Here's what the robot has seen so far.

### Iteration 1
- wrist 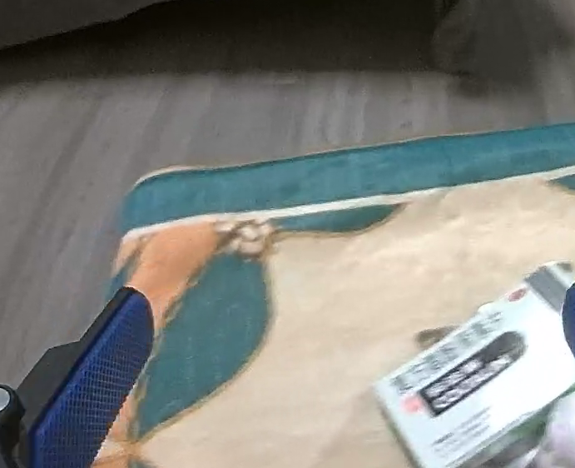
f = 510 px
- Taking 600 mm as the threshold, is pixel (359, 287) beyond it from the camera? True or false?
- False.
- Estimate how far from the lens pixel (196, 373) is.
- About 314 mm.

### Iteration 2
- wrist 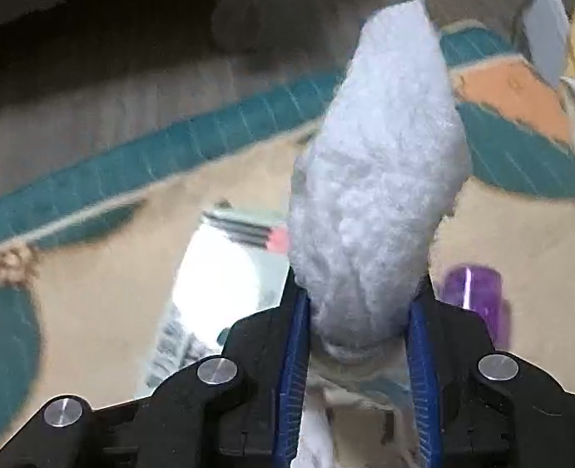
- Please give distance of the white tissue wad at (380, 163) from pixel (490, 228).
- About 201 mm.
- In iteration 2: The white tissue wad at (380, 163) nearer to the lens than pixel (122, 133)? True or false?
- True.

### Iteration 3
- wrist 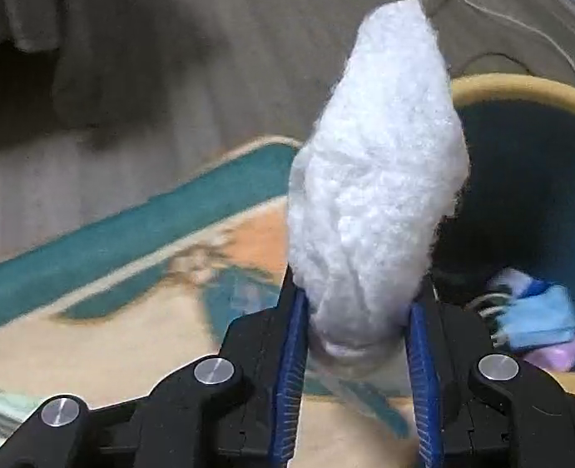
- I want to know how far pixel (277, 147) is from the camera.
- About 379 mm.

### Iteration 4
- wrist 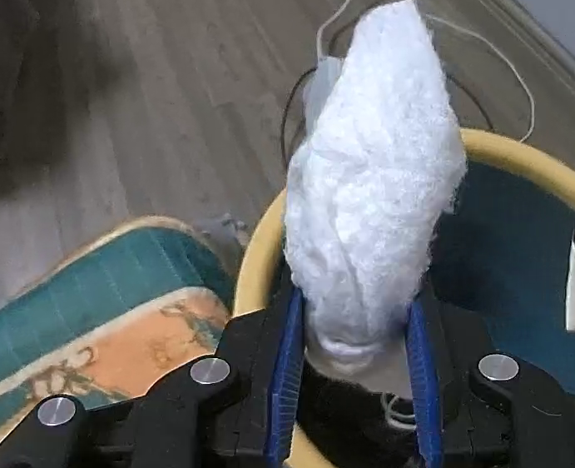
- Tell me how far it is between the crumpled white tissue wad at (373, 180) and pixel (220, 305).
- About 205 mm.
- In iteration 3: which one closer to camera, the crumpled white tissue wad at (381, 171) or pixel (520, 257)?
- The crumpled white tissue wad at (381, 171).
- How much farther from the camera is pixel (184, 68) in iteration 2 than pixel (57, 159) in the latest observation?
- 121 mm.

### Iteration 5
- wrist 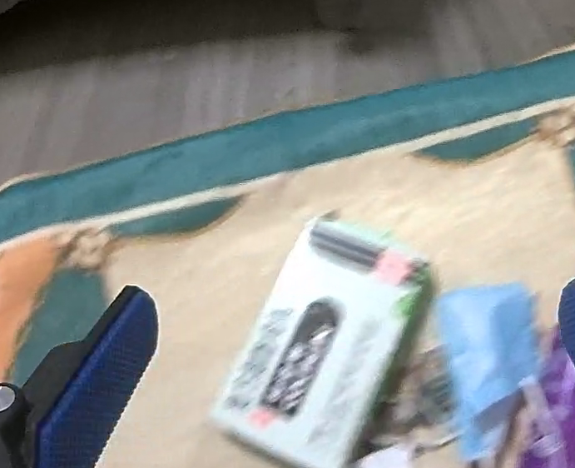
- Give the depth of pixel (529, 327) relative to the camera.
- About 232 mm.
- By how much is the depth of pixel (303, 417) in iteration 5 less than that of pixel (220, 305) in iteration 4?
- 74 mm.

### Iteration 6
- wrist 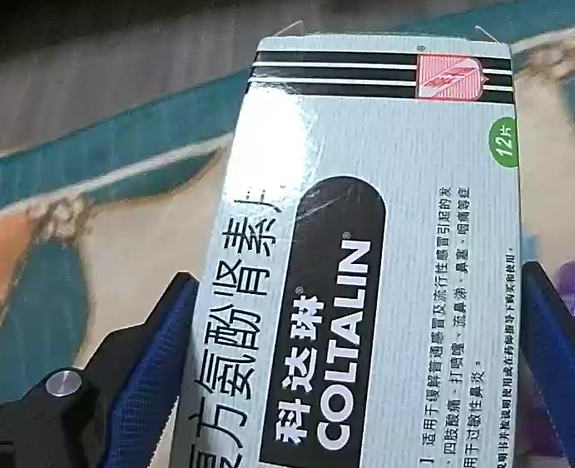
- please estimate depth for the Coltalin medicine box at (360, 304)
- About 102 mm.
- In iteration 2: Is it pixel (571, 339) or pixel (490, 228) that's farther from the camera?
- Pixel (490, 228).
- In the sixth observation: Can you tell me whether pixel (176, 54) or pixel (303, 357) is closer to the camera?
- Pixel (303, 357).
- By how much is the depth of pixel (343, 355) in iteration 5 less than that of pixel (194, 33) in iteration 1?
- 691 mm.
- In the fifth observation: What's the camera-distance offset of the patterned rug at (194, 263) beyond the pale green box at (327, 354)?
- About 57 mm.
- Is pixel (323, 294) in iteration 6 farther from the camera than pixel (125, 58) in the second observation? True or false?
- False.
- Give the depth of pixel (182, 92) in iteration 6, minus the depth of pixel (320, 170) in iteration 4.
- 188 mm.
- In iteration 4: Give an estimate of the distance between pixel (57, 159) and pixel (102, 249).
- About 395 mm.
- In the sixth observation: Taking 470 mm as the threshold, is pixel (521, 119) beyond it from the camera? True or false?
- False.
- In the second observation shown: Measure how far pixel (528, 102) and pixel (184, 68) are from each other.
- About 567 mm.
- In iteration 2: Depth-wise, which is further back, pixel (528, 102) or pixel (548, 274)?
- Pixel (528, 102).
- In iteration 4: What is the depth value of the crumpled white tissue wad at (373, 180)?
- About 121 mm.
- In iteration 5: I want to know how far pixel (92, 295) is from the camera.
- About 304 mm.
